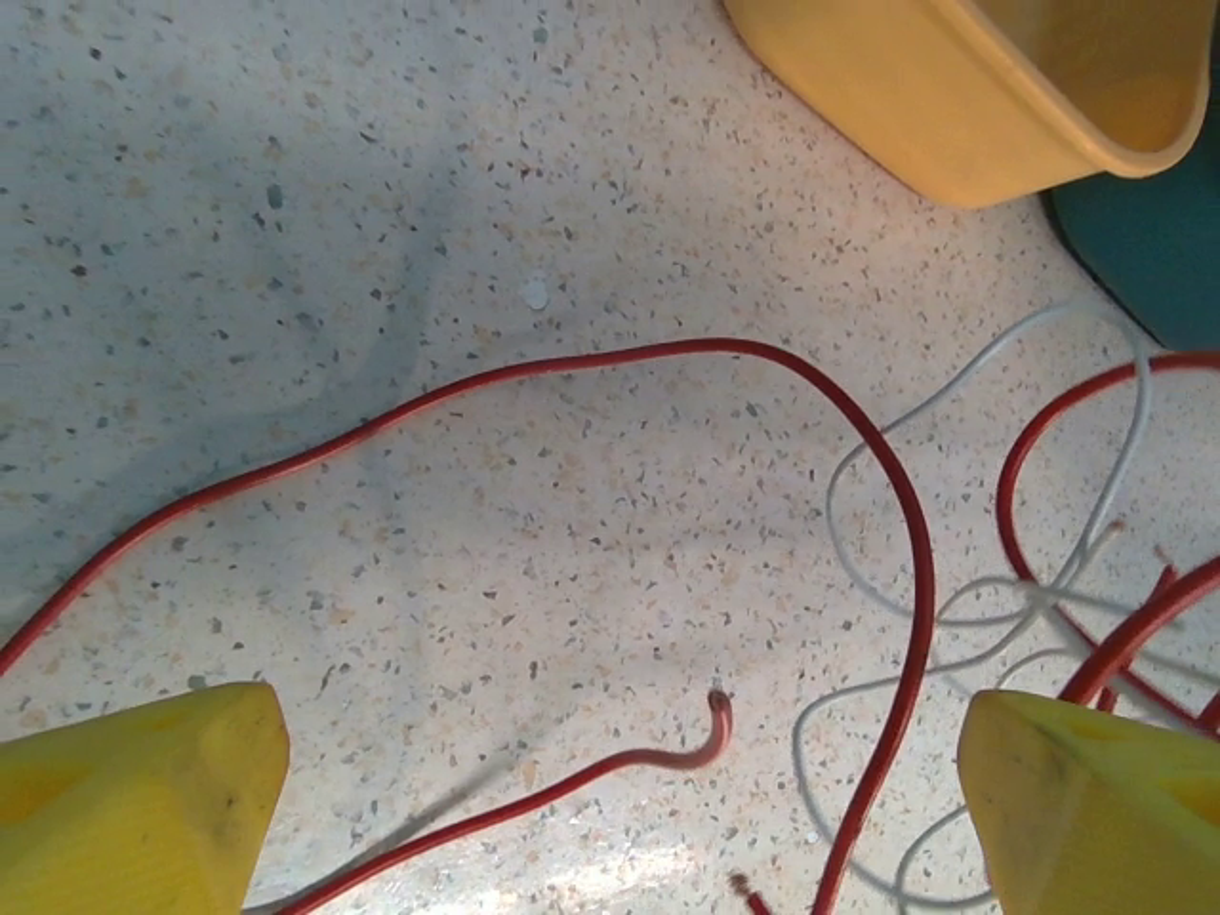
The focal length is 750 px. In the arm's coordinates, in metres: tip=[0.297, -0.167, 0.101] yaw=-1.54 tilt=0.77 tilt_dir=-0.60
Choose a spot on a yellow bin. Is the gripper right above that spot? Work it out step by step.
Yellow bin: pixel (984, 100)
Where the gripper would land: (431, 645)
Gap right in the image ≈ 0.128 m
Gap up in the image ≈ 0.143 m
Image right, in the arm's axes = (cos(yaw), sin(yaw)) = (cos(-1.54), sin(-1.54)) = (0.031, -1.000)
Image up, in the arm's axes = (-sin(yaw), cos(yaw)) = (1.000, 0.031)
Move = gap right × image right + gap up × image up = 0.128 × (0.031, -1.000) + 0.143 × (1.000, 0.031) = (0.147, -0.124) m
Target = tip + move = (0.297, -0.167) + (0.147, -0.124) = (0.444, -0.291) m
Length of the move = √(0.147² + (-0.124)²) = 0.192 m
Lined up (within 0.02 m)? 0.192 ≥ 0.02, so no
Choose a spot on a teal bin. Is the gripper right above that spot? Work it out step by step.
Teal bin: pixel (1146, 237)
Where the gripper would land: (431, 645)
Gap right in the image ≈ 0.234 m
Gap up in the image ≈ 0.131 m
Image right, in the arm's axes = (cos(yaw), sin(yaw)) = (cos(-1.54), sin(-1.54)) = (0.031, -1.000)
Image up, in the arm's axes = (-sin(yaw), cos(yaw)) = (1.000, 0.031)
Move = gap right × image right + gap up × image up = 0.234 × (0.031, -1.000) + 0.131 × (1.000, 0.031) = (0.138, -0.230) m
Target = tip + move = (0.297, -0.167) + (0.138, -0.230) = (0.435, -0.397) m
Length of the move = √(0.138² + (-0.230)²) = 0.268 m
Lined up (within 0.02 m)? 0.268 ≥ 0.02, so no
